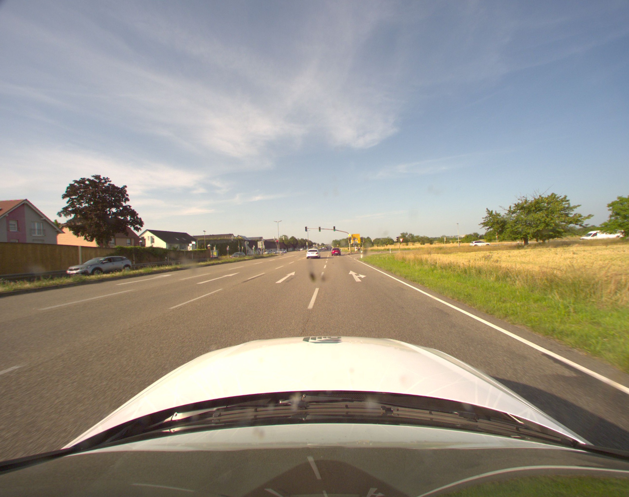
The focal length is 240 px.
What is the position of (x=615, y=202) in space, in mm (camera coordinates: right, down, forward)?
(41819, -6193, 33209)

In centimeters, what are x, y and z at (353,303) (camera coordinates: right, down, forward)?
(93, 149, 628)

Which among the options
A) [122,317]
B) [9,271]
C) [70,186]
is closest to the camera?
[122,317]

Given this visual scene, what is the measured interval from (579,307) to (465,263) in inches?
262

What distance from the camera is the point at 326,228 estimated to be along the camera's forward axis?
183 ft

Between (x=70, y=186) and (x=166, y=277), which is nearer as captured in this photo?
(x=166, y=277)

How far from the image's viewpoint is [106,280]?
12.6m

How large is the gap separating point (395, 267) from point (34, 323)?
14781 mm

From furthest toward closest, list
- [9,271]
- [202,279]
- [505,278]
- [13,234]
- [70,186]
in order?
[13,234] > [70,186] > [9,271] > [202,279] > [505,278]

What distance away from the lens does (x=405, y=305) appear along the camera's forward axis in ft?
19.3

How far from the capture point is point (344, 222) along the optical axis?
55.6 meters

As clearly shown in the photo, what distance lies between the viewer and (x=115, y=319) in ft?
17.6

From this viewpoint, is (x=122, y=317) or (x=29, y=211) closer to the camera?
(x=122, y=317)

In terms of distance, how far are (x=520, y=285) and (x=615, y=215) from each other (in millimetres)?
43035

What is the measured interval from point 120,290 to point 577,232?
180 ft

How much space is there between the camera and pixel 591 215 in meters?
26.4

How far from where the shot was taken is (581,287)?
5.86 m

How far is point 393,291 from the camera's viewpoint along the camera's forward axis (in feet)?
25.7

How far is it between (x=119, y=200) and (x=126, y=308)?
33.9 meters

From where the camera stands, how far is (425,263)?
15096 millimetres

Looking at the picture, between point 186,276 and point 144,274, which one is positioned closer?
point 186,276

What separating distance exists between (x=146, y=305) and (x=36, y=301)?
4425 mm

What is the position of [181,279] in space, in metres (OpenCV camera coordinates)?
(-7.32, 1.71, 12.51)
